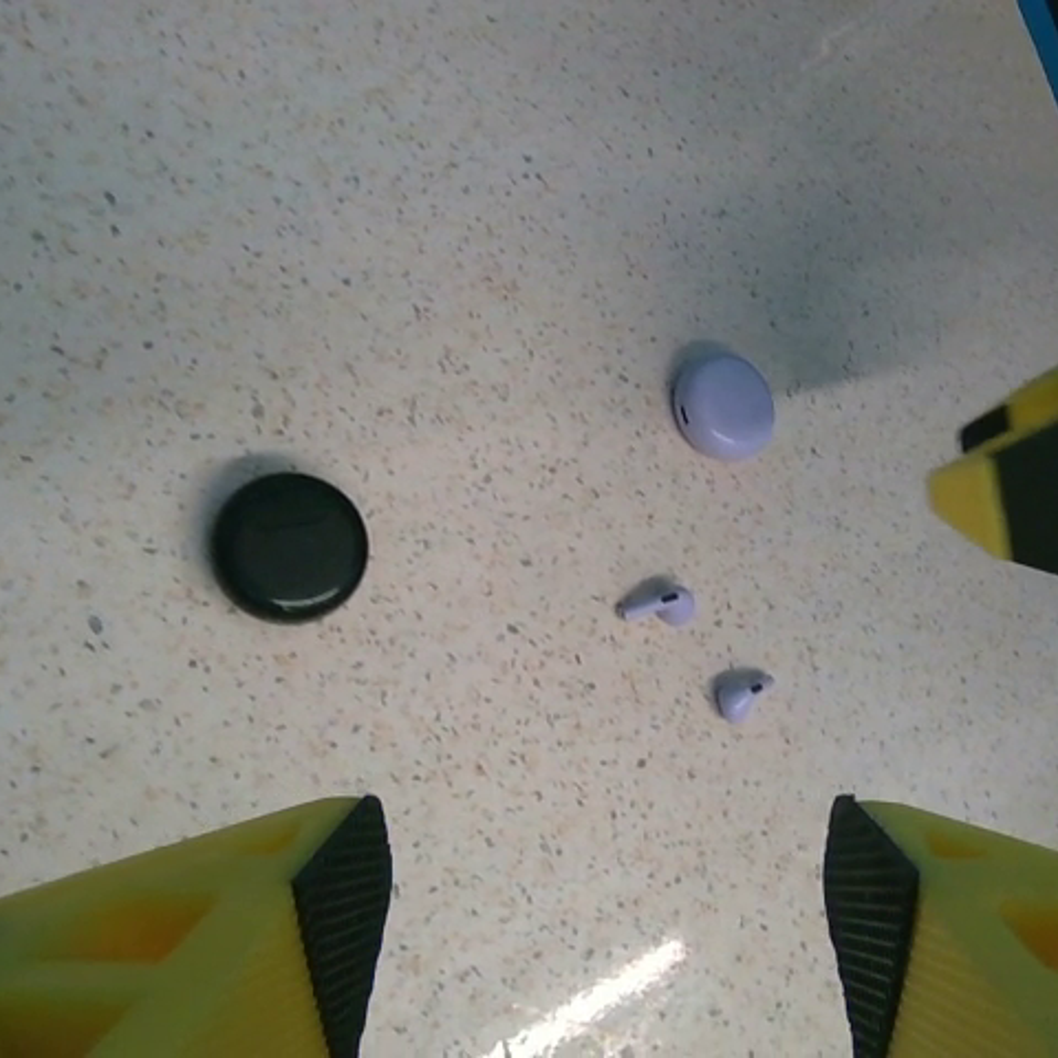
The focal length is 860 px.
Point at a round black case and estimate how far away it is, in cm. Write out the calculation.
Position in the image: (289, 545)
Edge pixels: (210, 547), (366, 547)
Span in the image = 366 − 210 = 156 px
Physical span ≈ 4.7 cm
Distance = focal length × physical span / span in the image = 860 × 4.7 / 156 = 25.9 cm
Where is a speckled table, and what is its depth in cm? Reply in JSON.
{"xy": [554, 179], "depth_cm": 38.1}
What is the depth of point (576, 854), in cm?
31.3
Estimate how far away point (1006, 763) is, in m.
0.446
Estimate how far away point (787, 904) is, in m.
0.356
